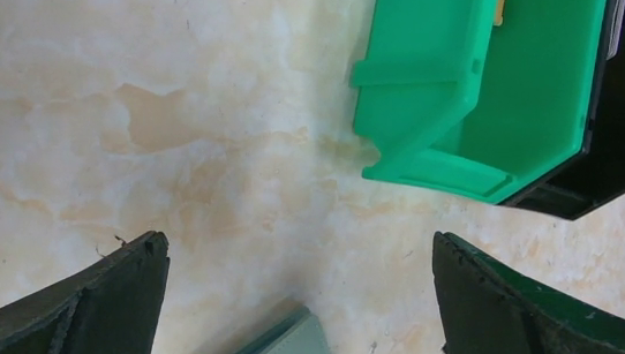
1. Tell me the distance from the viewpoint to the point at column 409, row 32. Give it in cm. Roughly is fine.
about 26 centimeters
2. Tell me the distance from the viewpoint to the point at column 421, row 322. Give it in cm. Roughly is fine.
about 35 centimeters
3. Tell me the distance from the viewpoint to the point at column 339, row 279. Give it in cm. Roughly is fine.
about 29 centimeters
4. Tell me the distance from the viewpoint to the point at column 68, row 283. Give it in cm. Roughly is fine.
about 10 centimeters
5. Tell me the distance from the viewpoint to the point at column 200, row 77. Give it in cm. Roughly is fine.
about 23 centimeters
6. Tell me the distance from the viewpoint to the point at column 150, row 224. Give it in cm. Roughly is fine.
about 22 centimeters
